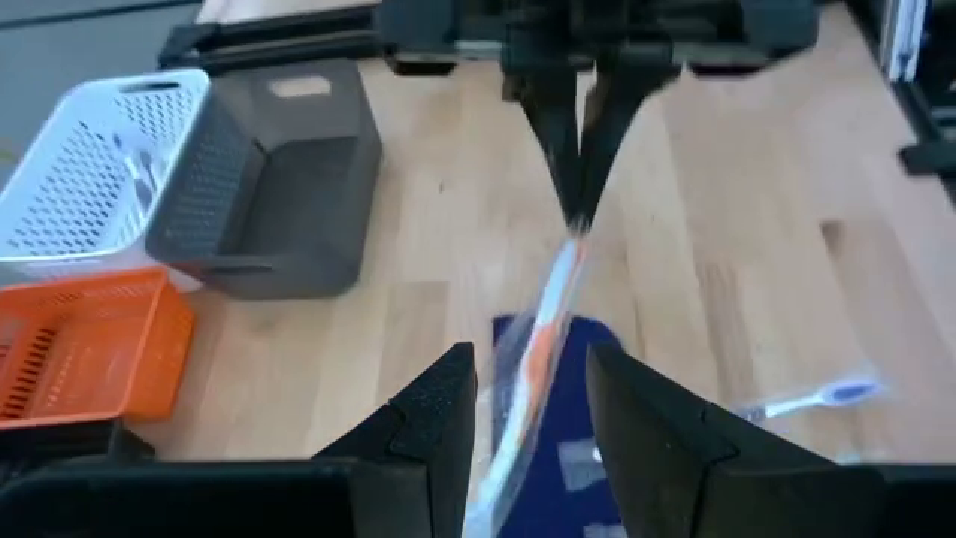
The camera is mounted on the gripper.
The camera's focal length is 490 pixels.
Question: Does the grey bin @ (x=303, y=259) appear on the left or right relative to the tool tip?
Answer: Left, as far as I can tell.

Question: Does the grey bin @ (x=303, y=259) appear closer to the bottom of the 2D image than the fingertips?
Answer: No.

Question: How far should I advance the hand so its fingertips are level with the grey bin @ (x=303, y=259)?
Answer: I'd say 0.22 meters.

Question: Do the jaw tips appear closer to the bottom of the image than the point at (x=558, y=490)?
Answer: No.

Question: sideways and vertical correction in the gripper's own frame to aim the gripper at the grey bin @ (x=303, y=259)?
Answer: Go 0.13 meters left and 0.05 meters down.

